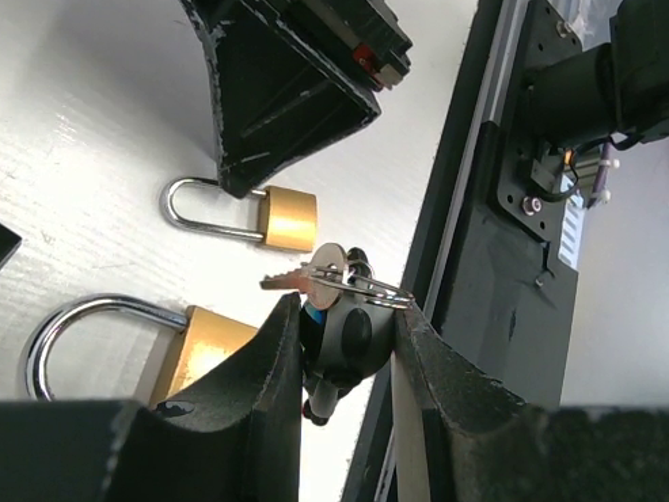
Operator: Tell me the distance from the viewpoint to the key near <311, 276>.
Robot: Somewhere near 13 cm.
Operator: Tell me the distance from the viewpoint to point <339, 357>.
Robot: Somewhere near 12 cm.
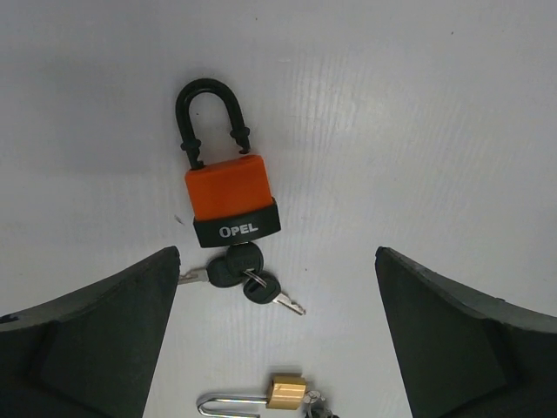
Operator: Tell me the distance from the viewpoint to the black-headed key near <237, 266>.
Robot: Somewhere near 20 cm.
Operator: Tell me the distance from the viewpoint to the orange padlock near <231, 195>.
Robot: Somewhere near 17 cm.
